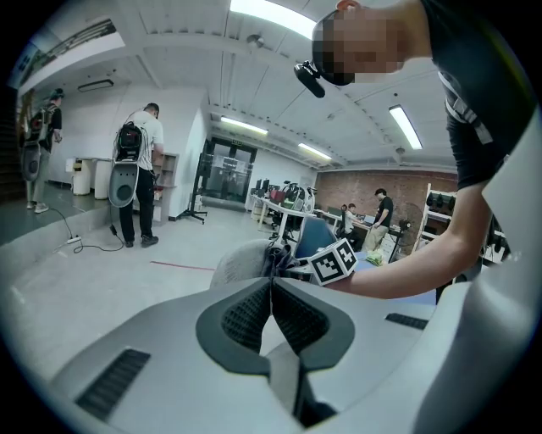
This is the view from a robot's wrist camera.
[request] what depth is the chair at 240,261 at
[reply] About 1.0 feet
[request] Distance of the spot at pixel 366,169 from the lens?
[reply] About 12.0 feet
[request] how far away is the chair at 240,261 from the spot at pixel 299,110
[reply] About 11.3 feet
